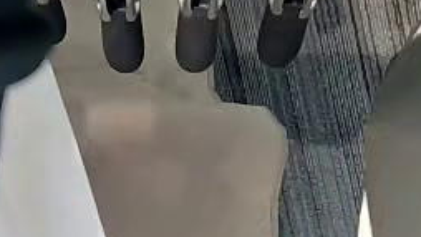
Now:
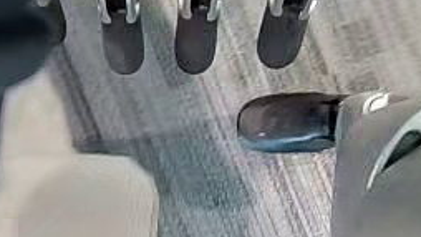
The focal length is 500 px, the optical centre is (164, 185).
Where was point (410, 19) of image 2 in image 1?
out of view
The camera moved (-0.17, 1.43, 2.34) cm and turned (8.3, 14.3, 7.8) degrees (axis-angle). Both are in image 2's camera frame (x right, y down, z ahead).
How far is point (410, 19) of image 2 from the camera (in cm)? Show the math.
Same point in image 1: out of view, so can't triangulate
Depth ≈ 57.1 cm
